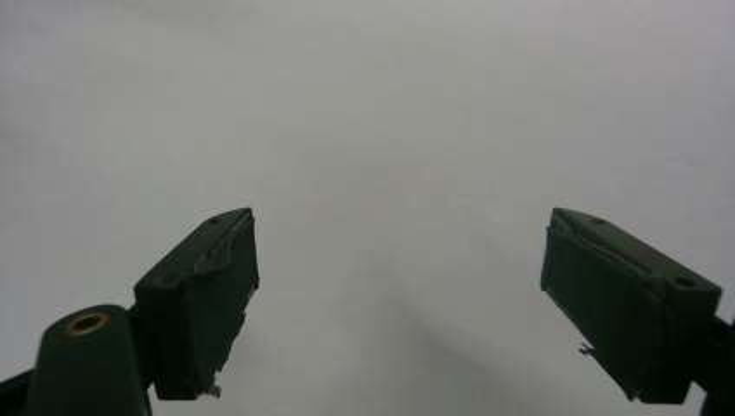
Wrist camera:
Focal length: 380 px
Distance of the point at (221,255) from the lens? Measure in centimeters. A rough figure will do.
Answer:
8 cm
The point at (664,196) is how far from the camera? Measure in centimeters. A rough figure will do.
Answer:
18 cm
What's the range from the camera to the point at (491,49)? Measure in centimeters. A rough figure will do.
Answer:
23 cm
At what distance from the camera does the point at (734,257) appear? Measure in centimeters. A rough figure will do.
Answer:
16 cm
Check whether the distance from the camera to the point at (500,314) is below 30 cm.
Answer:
Yes
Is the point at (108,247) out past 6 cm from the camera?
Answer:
Yes
